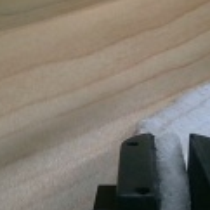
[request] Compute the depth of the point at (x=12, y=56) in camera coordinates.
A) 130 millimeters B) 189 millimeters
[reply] A
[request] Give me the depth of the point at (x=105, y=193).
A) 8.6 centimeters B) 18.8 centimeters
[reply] A
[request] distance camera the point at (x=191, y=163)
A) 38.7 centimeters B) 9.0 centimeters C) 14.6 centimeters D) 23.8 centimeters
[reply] B
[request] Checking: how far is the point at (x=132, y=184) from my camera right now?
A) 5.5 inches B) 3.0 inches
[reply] B
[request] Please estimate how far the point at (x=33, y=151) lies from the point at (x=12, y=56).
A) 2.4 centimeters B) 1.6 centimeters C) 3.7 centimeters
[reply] C
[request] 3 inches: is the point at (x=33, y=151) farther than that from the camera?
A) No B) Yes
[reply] B
